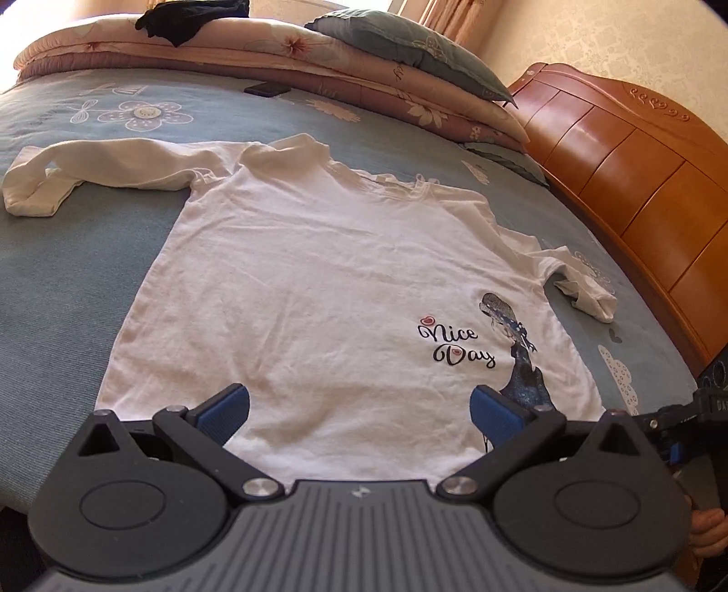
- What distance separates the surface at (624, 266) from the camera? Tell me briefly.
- About 81.4 cm from the camera.
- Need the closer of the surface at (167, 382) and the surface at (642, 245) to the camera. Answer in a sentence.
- The surface at (167, 382) is closer.
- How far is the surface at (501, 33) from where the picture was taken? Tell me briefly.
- Somewhere near 171.3 cm.
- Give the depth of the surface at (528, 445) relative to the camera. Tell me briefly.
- 7.3 cm, roughly.
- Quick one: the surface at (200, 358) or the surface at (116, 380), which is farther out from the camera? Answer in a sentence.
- The surface at (200, 358) sits farther back.
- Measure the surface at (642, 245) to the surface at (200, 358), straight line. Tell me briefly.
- 114.3 cm
